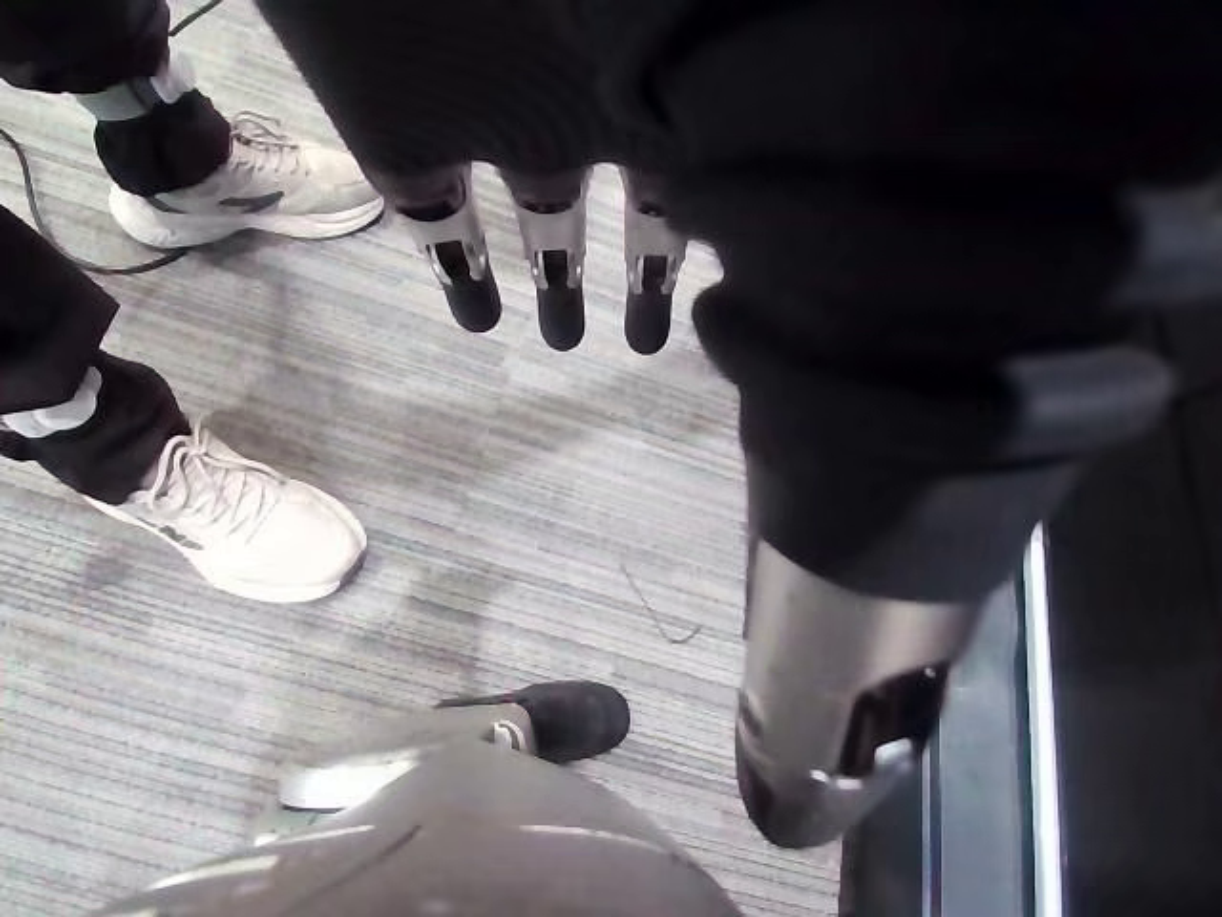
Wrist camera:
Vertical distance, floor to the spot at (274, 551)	0.049 m
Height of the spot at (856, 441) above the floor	0.528 m
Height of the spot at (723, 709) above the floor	0.000 m
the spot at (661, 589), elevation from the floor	0.000 m
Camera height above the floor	0.579 m
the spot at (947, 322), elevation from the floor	0.541 m
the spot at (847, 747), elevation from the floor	0.493 m
